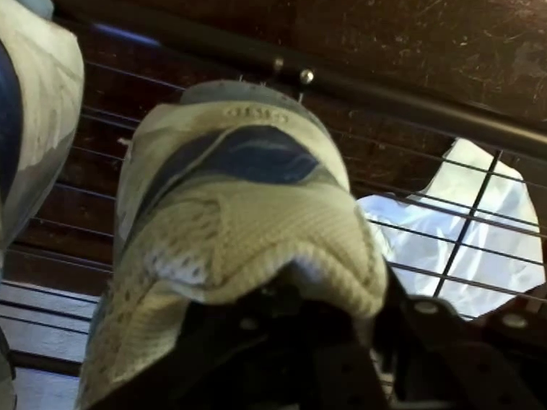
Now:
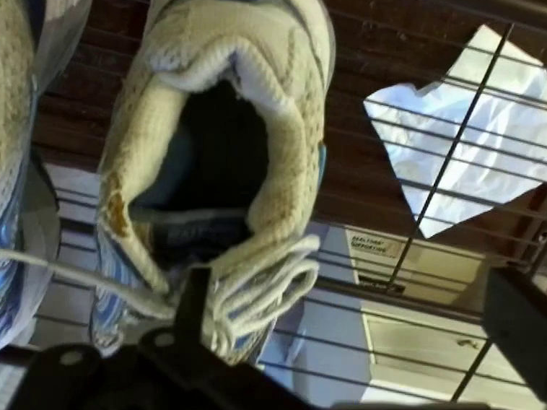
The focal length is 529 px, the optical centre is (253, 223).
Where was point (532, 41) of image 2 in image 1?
[507, 152]
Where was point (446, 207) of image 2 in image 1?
hidden
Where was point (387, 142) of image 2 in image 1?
hidden
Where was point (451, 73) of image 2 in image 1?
[431, 183]
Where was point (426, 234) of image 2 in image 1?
hidden
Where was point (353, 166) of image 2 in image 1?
hidden
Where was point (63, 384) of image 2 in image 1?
on the gripper
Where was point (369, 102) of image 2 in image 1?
hidden
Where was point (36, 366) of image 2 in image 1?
on the gripper
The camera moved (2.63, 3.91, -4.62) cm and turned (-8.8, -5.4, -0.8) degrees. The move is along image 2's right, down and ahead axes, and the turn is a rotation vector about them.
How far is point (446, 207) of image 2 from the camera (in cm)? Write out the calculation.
In image 1: hidden, so can't triangulate
Depth ~ 66.4 cm
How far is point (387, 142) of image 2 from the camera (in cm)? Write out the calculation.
In image 1: hidden, so can't triangulate
Depth ~ 62.0 cm
